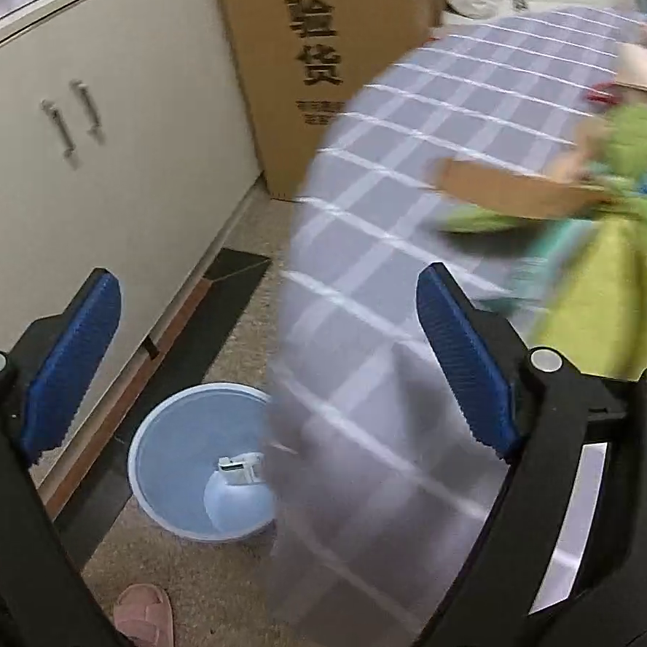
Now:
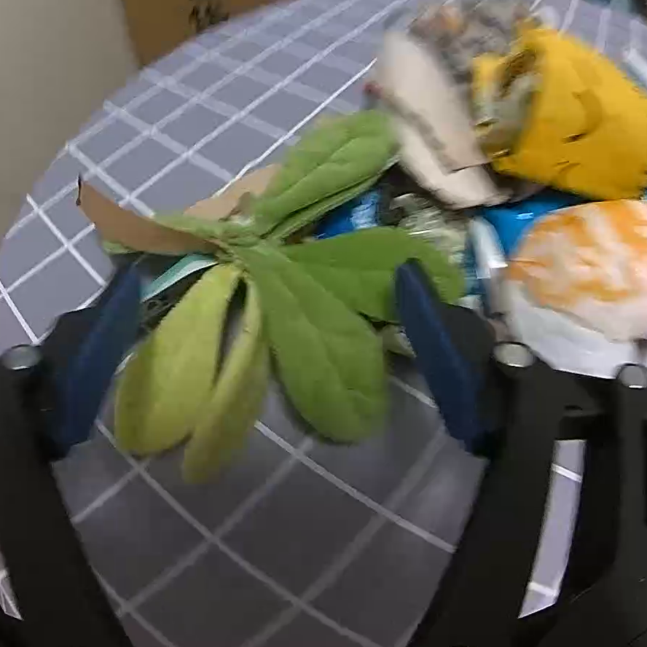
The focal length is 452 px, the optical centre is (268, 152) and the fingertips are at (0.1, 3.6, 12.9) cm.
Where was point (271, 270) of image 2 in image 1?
out of view
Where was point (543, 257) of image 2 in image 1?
out of view
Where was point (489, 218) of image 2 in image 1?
out of view
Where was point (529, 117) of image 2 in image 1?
out of view
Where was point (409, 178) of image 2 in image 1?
out of view
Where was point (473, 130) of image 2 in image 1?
out of view
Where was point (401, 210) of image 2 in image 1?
out of view
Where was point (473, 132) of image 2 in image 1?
out of view
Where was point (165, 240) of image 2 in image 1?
[555, 203]
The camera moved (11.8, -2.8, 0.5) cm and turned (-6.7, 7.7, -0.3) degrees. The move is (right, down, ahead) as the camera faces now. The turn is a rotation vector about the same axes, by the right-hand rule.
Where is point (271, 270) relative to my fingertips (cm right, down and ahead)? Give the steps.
In image 1: out of view, so can't triangulate
Estimated depth ≈ 13.0 cm
Right of the camera = (x - centre x) × depth / focal length = (271 - 268) × 13.0 / 452 = 0.1 cm
Down from the camera = (y - centre y) × depth / focal length = (270 - 152) × 13.0 / 452 = 3.4 cm
From the fingertips = (right, down, depth) - fingertips = (0.1, 3.4, 13.0) - (0.1, 3.6, 12.9) = (0.0, -0.2, 0.1) cm
If I closed now, would that point be between the fingertips? yes
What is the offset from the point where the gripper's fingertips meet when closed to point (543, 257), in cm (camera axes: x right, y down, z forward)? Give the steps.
In image 1: out of view, so can't triangulate
Estimated depth ≈ 11.2 cm
Right of the camera ≈ 8.1 cm
Down from the camera ≈ 3.1 cm
From the fingertips = (right, down, depth) - fingertips = (8.1, 3.1, 11.2) - (0.1, 3.6, 12.9) = (8.0, -0.5, -1.7) cm
If I closed now, would that point be between the fingertips? no
